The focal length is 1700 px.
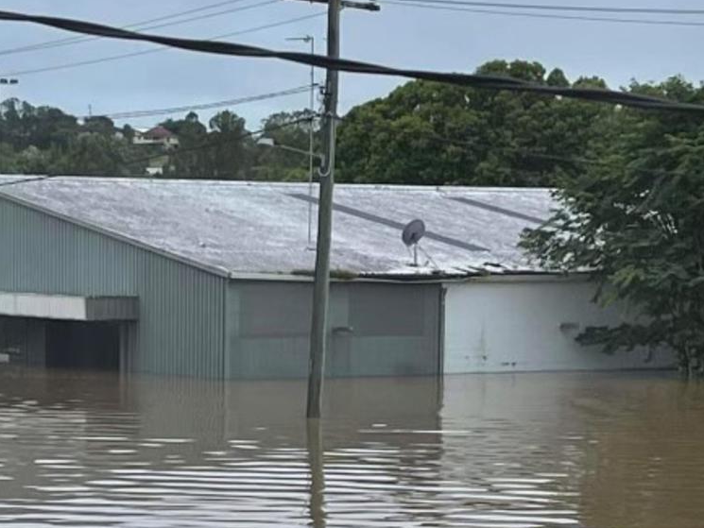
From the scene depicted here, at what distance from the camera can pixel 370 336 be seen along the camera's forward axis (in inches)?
1550

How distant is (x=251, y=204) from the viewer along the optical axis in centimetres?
4631

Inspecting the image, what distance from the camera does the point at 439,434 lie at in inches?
1067

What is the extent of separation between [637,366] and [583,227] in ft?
16.0

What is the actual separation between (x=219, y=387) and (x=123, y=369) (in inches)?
203

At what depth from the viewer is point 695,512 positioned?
1854cm

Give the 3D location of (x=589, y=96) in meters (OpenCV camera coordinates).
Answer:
(1.44, -1.02, 10.51)

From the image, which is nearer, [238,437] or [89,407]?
[238,437]

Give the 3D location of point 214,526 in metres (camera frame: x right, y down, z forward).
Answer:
(-1.35, 2.57, 16.60)

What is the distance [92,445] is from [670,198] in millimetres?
20072

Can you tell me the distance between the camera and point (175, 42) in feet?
32.9

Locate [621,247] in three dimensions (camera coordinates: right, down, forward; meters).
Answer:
(6.42, -0.38, 41.16)

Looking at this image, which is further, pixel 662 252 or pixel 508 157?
pixel 508 157

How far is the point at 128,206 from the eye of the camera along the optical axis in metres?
43.1

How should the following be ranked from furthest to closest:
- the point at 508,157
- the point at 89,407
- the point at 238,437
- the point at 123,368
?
the point at 508,157
the point at 123,368
the point at 89,407
the point at 238,437

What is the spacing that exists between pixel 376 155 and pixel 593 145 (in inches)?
922

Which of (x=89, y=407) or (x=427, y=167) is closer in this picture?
(x=89, y=407)

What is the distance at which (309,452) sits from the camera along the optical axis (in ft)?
78.2

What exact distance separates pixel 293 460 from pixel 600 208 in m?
20.7

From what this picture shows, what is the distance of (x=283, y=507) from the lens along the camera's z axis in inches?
716

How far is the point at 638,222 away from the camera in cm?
4201

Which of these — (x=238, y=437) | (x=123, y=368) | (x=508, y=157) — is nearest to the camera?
(x=238, y=437)

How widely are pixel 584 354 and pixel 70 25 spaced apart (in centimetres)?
3549
